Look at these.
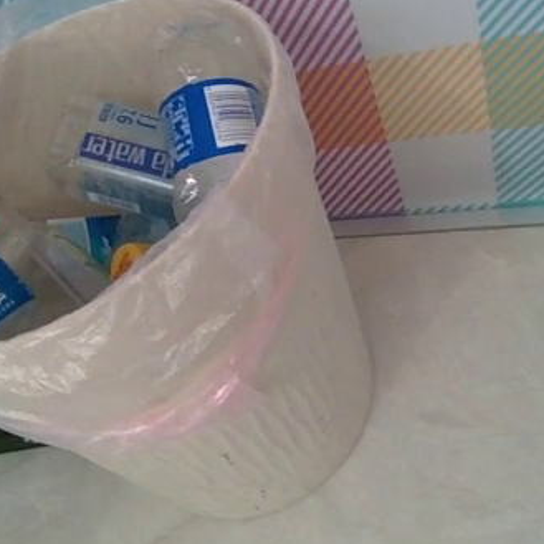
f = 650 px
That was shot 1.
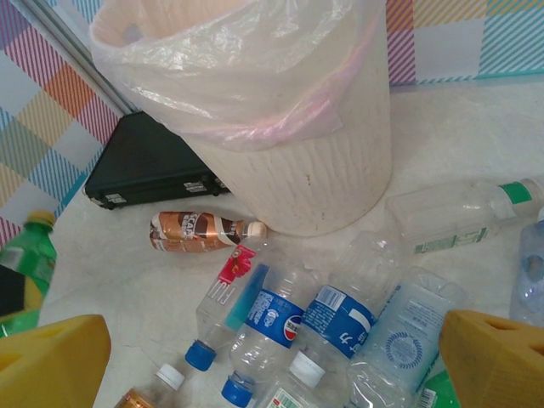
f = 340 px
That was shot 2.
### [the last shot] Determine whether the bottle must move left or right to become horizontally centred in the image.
right

